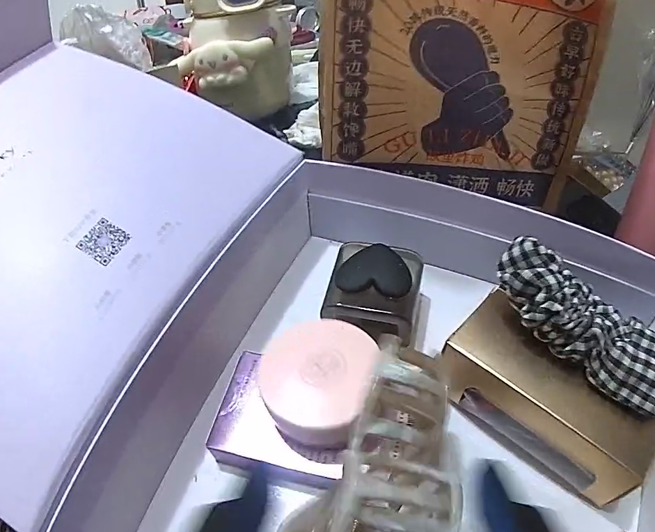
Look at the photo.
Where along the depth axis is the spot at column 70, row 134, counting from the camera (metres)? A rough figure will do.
0.19
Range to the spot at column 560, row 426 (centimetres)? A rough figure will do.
13
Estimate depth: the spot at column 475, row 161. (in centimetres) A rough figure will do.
23
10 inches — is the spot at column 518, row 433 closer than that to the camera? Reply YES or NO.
YES
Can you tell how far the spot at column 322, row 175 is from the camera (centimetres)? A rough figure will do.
23
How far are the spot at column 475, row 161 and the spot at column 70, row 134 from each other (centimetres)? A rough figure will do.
22
